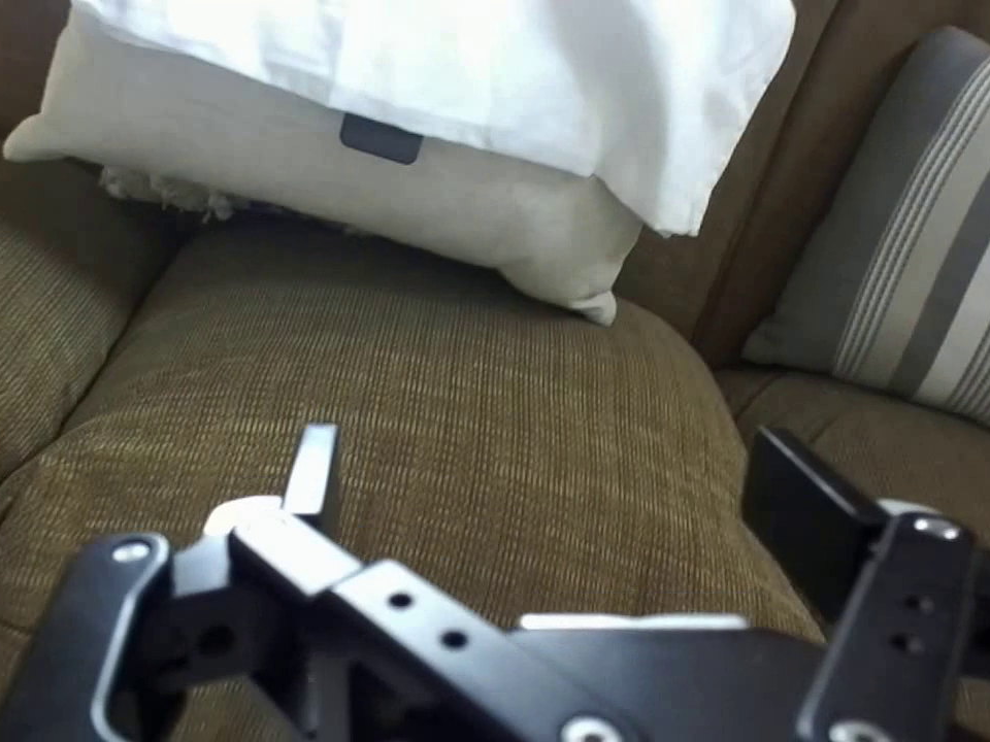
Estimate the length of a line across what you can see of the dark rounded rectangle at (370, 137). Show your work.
Actual span ≈ 4.6 cm
Endpoints: (340, 127), (419, 153)
Span in the image = √((419 - 340)² + (153 - 127)²) = 83 px
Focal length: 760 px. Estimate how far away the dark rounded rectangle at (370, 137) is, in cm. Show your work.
Distance from the camera = focal length · actual span / span in the image = 760 · 4.6 / 83 = 42.1 cm
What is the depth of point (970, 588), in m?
0.096
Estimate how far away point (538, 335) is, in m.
0.569
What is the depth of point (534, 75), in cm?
44.2
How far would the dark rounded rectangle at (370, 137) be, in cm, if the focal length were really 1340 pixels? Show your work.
Distance from the camera = focal length · actual span / span in the image = 1340 · 4.6 / 83 = 74.3 cm
